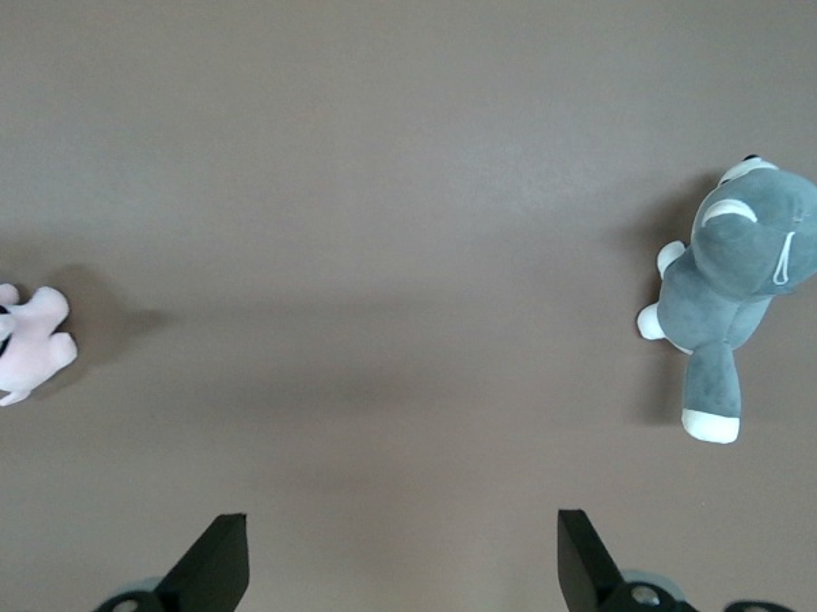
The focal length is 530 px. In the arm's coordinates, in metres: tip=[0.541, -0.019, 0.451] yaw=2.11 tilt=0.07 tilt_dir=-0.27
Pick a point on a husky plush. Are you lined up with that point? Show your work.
Husky plush: pixel (767, 230)
Going straight down, the gripper lands at: (443, 316)
Offset right in the image ≈ 0.276 m
Offset up in the image ≈ 0.091 m
Image right, in the arm's axes = (cos(yaw), sin(yaw)) = (cos(2.11), sin(2.11)) = (-0.513, 0.858)
Image up, in the arm's axes = (-sin(yaw), cos(yaw)) = (-0.858, -0.513)
Move = offset right × image right + offset up × image up = 0.276 × (-0.513, 0.858) + 0.091 × (-0.858, -0.513) = (-0.220, 0.190) m
New position = tip + move = (0.541, -0.019) + (-0.220, 0.190) = (0.321, 0.171) m
Distance to move = √((-0.220)² + 0.190²) = 0.291 m
Lined up (within 0.02 m)? 0.291 ≥ 0.02, so no
